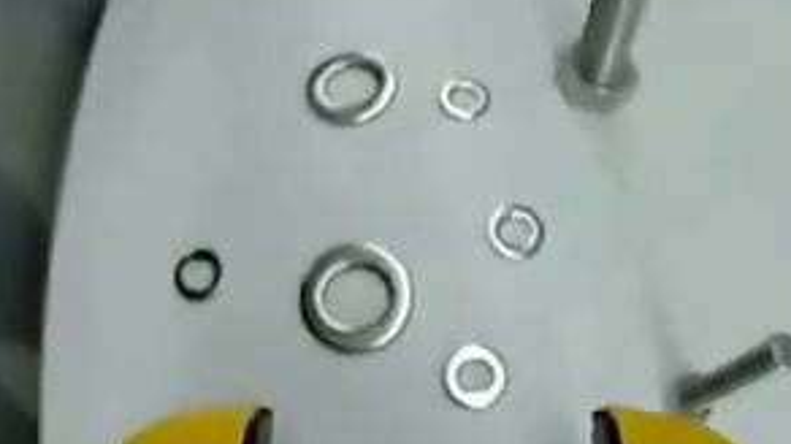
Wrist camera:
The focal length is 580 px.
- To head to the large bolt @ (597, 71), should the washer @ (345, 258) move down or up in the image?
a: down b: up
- b: up
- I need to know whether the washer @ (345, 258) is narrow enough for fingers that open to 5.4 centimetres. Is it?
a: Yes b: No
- a: Yes
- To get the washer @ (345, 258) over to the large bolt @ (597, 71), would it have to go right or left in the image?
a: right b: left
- a: right
